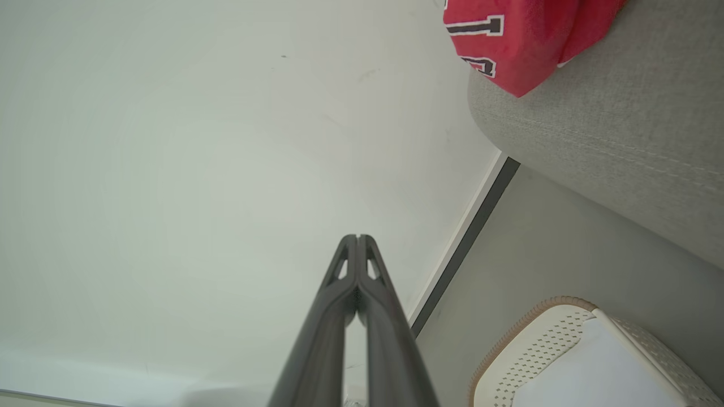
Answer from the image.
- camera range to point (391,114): 595mm
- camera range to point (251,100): 554mm
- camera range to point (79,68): 487mm
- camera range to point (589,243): 484mm
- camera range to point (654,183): 163mm
